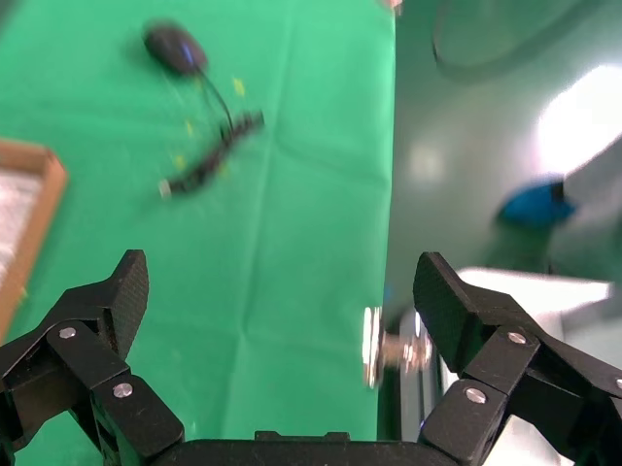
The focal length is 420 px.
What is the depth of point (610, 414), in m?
0.09
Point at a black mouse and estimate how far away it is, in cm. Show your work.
Pixel: (173, 48)
Edge pixels: (148, 27), (202, 69)
Apparent size = √((202 - 148)² + (69 - 27)²) = 68 px
Physical size ≈ 9.7 cm
Depth = focal length × physical size / apparent size = 420 × 9.7 / 68 = 59.9 cm
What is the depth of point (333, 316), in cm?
45.8
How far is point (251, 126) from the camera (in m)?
0.56
